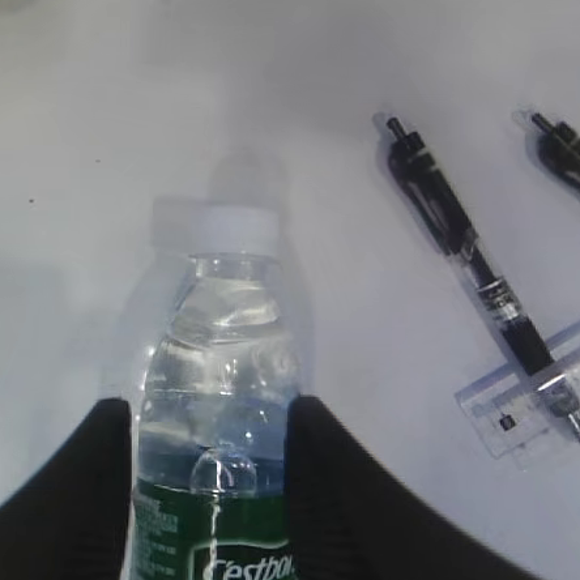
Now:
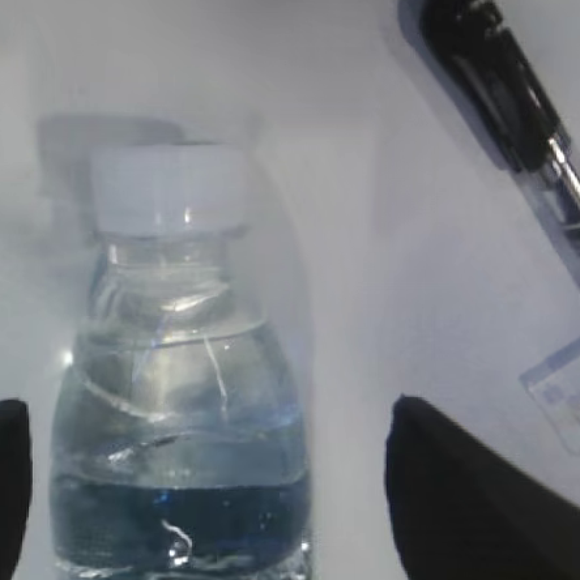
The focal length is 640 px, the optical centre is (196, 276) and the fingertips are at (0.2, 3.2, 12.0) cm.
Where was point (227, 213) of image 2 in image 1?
[267, 248]
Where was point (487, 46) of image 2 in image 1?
[426, 177]
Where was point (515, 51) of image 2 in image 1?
[443, 183]
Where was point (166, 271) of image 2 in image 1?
[228, 279]
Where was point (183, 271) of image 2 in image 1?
[238, 280]
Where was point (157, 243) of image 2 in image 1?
[224, 260]
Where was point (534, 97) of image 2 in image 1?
[455, 208]
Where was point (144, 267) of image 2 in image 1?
[213, 279]
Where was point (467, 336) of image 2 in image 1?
[418, 360]
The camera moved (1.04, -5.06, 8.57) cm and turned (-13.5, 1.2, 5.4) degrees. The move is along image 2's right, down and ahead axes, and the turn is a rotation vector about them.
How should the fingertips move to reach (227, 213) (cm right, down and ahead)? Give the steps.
Same point in image 1: (267, 248)
Lens distortion: small
With the camera's turn undone = (267, 248) rotated by (13.5, -1.2, -5.4) degrees = (246, 87)
Parallax in y = 87 - 213 = -126 px
Pixels from centre = 87 - 276 = -189 px
Depth = (focal length * move down - pixels from centre * move ahead) / parallax = (640 * (-5.06) - (-189) * 8.57) / (-126) = (-3238.4 - (-1619.73)) / (-126) = -1618.67 / (-126) = 12.8 cm
Right of the camera = (x - centre x) * depth / focal length = (227 - 196) * 12.8 / 640 = 0.6 cm
Down from the camera = (y - centre y) * depth / focal length = (213 - 276) * 12.8 / 640 = -1.3 cm
Offset = (right, down, depth) - fingertips = (0.6, -1.3, 12.8) - (0.2, 3.2, 12.0) = (0.4, -4.5, 0.8) cm
If I closed now, would that point be between the fingertips? no
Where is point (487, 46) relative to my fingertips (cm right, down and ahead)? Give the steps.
Same point in image 1: (426, 177)
Lens distortion: small
With the camera's turn undone = (426, 177) rotated by (13.5, -1.2, -5.4) degrees = (408, -8)
Parallax in x = 408 - 487 = -79 px
Pixels from centre = 408 - 196 = 212 px
Depth = (focal length * move right - pixels from centre * move ahead) / parallax = (640 * 1.04 - 212 * 8.57) / (-79) = (665.6 - 1816.84) / (-79) = -1151.24 / (-79) = 14.6 cm
Right of the camera = (x - centre x) * depth / focal length = (487 - 196) * 14.6 / 640 = 6.6 cm
Down from the camera = (y - centre y) * depth / focal length = (46 - 276) * 14.6 / 640 = -5.2 cm
Offset = (right, down, depth) - fingertips = (6.6, -5.2, 14.6) - (0.2, 3.2, 12.0) = (6.4, -8.4, 2.6) cm
If I closed now, would that point be between the fingertips? no
